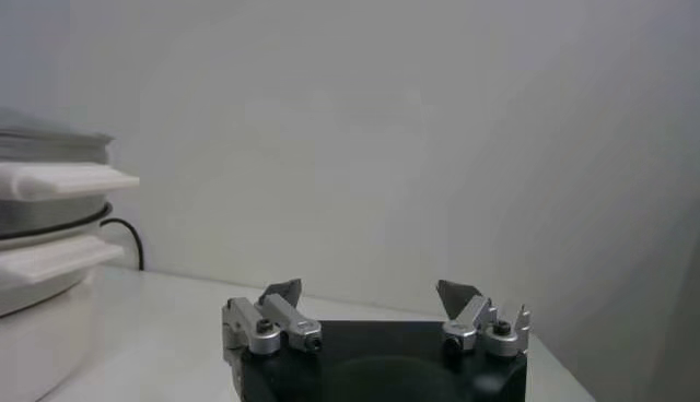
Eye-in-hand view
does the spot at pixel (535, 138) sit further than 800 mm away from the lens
No.
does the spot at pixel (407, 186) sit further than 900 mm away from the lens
No.
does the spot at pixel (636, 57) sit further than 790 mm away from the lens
No.
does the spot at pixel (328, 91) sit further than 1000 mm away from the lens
No.
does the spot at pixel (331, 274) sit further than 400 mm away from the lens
Yes.
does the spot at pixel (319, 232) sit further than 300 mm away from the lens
Yes.
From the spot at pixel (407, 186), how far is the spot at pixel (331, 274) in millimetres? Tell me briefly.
Roughly 182 mm in a straight line.
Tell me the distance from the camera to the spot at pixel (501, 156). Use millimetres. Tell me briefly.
512 mm from the camera.
